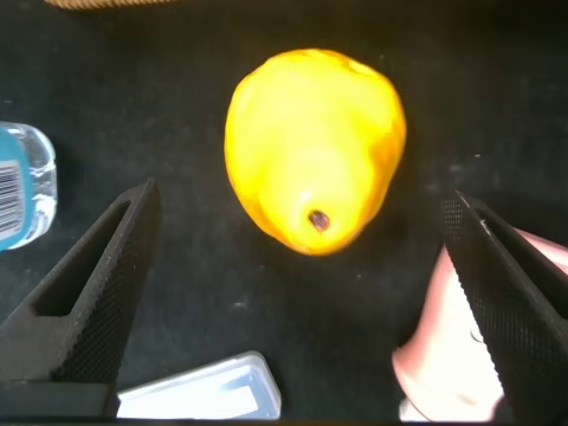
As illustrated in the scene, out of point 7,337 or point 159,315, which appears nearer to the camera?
point 7,337

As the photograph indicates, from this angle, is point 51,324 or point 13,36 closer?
point 51,324

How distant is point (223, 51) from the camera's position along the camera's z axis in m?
0.164

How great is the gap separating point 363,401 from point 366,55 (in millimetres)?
170

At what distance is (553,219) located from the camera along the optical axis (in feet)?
0.575

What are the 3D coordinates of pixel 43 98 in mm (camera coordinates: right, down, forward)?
(-110, -52, 171)

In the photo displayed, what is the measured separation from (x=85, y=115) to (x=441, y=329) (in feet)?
0.608

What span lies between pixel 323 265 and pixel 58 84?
14.7 centimetres

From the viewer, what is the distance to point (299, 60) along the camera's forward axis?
4.80 inches

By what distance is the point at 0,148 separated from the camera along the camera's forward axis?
0.479 ft

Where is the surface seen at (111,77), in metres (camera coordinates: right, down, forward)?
(-0.077, -0.060, 0.168)

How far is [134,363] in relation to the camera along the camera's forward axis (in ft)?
0.665

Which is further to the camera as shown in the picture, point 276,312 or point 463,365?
point 276,312

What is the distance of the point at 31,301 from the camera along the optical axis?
8.3cm

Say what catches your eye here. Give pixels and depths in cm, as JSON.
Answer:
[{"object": "pear", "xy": [316, 149], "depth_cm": 10.2}]

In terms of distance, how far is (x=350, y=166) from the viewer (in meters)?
0.101

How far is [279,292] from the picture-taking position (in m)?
0.189

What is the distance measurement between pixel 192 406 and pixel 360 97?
0.175 m
